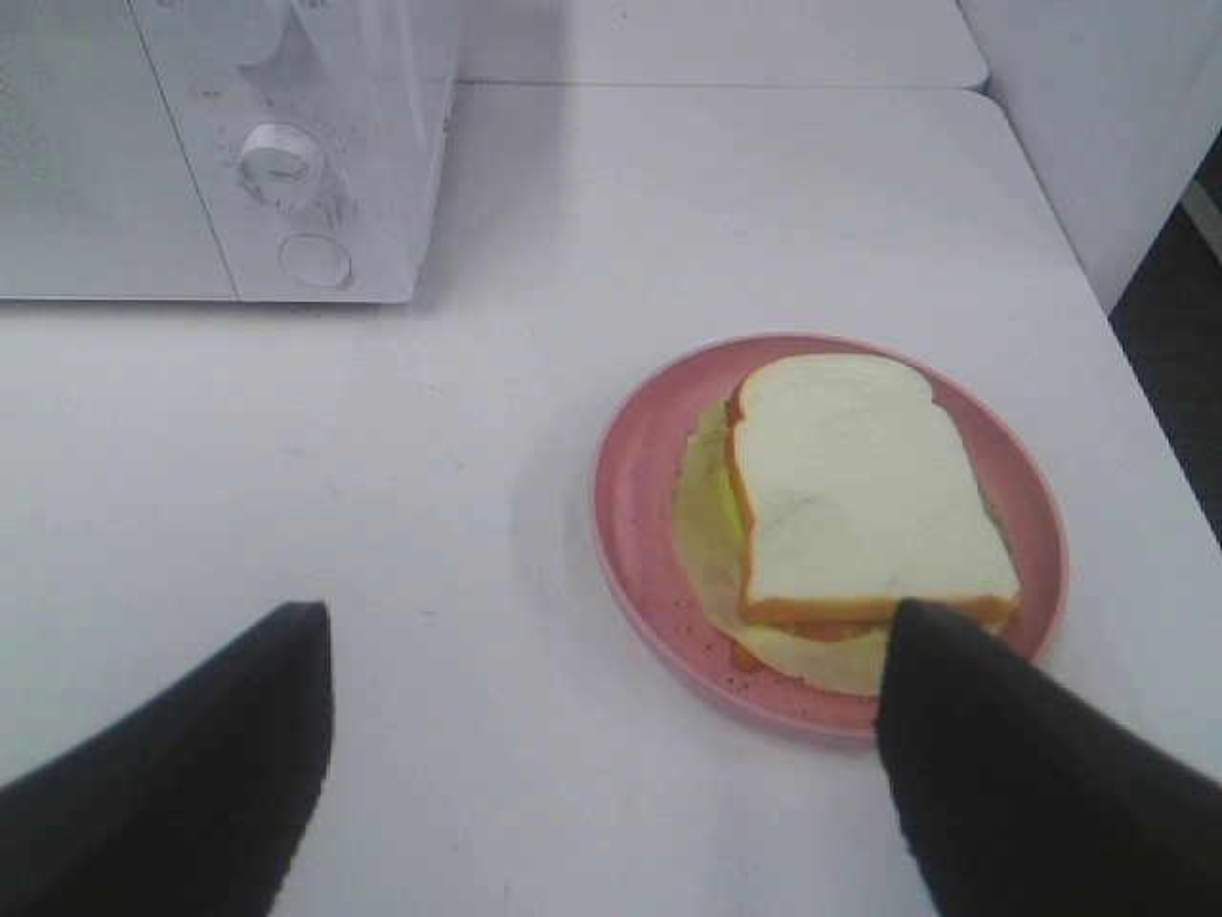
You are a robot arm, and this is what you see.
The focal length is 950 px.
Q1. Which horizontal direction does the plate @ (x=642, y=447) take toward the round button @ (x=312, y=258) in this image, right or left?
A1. left

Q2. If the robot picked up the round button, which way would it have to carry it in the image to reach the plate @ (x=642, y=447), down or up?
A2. down

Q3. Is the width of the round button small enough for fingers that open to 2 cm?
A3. no

